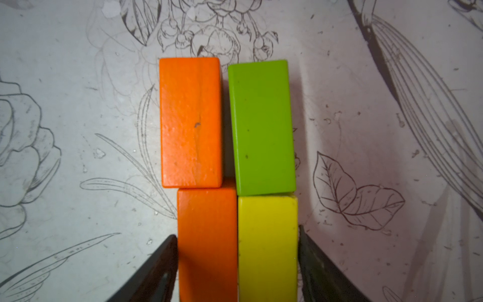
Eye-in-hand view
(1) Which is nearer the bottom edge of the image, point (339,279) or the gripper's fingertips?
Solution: Point (339,279).
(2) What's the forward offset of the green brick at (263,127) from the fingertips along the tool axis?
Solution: 16 millimeters.
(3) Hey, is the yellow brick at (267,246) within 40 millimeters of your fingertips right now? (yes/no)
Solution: Yes.
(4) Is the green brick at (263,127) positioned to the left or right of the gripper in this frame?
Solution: Right.
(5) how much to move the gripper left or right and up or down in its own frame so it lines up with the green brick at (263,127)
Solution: 12 millimeters right, 59 millimeters up.
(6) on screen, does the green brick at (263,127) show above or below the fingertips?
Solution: Above.
